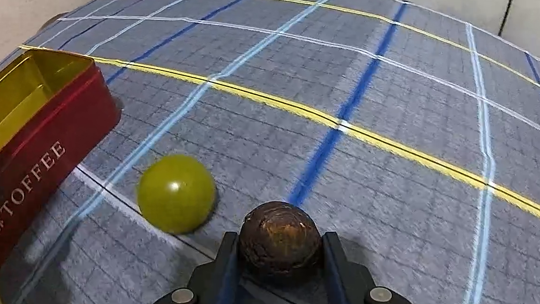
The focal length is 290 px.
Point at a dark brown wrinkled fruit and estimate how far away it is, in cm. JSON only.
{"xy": [280, 241], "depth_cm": 10.6}
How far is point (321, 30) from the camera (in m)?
0.274
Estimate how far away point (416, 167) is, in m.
0.156
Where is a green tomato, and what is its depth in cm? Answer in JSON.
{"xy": [176, 194], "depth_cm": 11.3}
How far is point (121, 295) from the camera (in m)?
0.110
